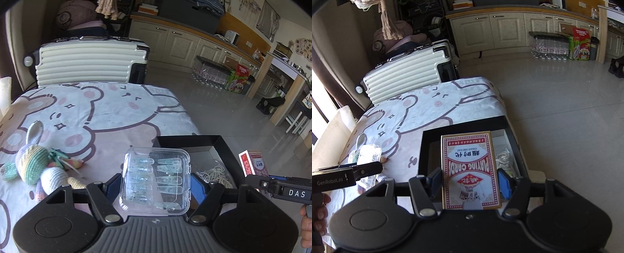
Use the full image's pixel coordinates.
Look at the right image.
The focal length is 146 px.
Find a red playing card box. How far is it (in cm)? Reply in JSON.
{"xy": [470, 169], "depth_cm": 13.2}
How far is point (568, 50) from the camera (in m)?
0.982
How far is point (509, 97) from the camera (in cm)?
76.3
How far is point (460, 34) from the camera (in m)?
1.127
